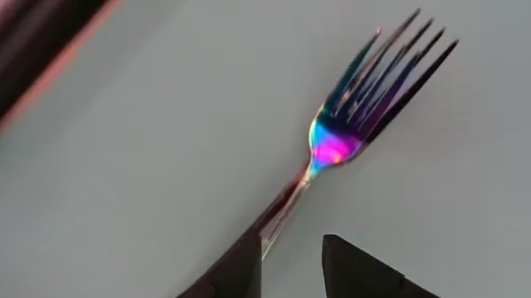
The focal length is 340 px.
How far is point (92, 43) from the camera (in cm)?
16.6
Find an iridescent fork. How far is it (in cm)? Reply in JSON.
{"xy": [363, 103], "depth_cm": 15.3}
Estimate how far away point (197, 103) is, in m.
0.16
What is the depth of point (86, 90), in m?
0.17
